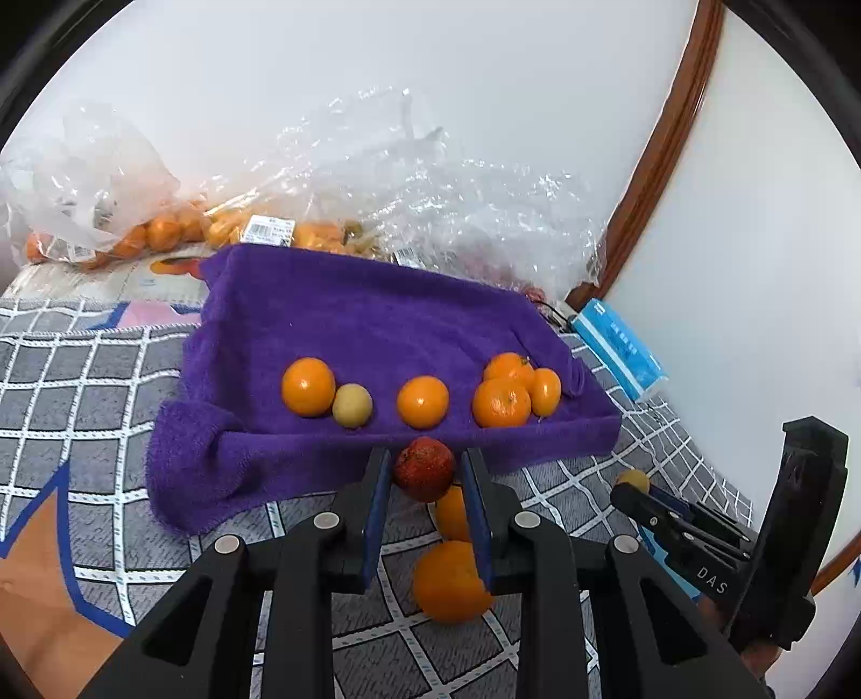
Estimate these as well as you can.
[request] which one's actually smaller, the small orange at <306, 382> or the small red fruit at <423, 471>?
[reply] The small red fruit
[request] Is the purple towel at <228, 450> found to the left or right of the small red fruit at <423, 471> in this wrist-cam image?
[reply] Left
[request] in this photo, which way does the blue tissue pack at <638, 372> have to slide to end up at the small red fruit at <423, 471>: right or left?
[reply] Left
